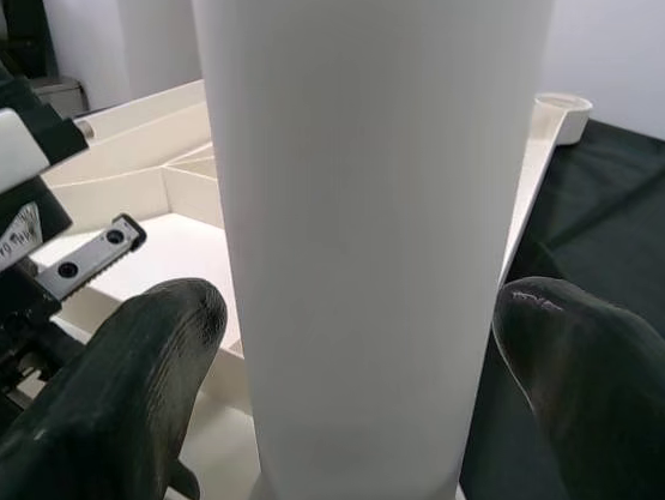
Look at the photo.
**Question:** depth of pixel (465,198)
(in centimetres) Reply in plain English.
**Answer:** Roughly 6.4 centimetres.

**Question:** Would you say pixel (338,234) is behind pixel (580,270), depth-wise, from the camera's view?
**Answer:** No

**Question:** What's the camera's distance to pixel (301,161)? (in centimetres) Reply in plain English.
**Answer:** 5.9 centimetres.

